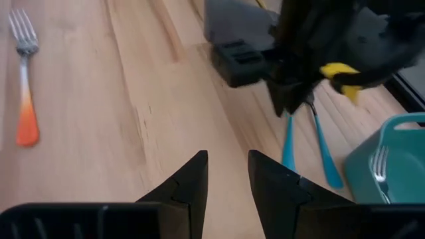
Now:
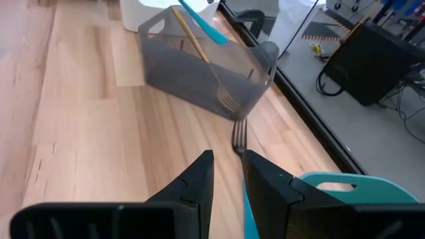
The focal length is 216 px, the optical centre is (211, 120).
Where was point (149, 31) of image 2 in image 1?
out of view
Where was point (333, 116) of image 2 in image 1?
hidden
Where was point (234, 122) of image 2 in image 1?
hidden
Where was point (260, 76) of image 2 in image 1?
hidden
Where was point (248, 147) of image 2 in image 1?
[315, 96]
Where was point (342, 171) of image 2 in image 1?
[409, 113]
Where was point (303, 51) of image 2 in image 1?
out of view
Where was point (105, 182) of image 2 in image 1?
[201, 136]
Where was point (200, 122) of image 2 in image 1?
hidden
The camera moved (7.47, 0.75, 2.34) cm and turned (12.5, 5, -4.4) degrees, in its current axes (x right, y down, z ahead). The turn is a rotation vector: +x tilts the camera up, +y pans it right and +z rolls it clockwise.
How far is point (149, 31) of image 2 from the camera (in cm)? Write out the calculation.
Match in image 1: out of view, so can't triangulate
Depth: about 32.4 cm
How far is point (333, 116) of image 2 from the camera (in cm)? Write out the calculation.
Match in image 1: hidden, so can't triangulate
Depth: about 177.9 cm
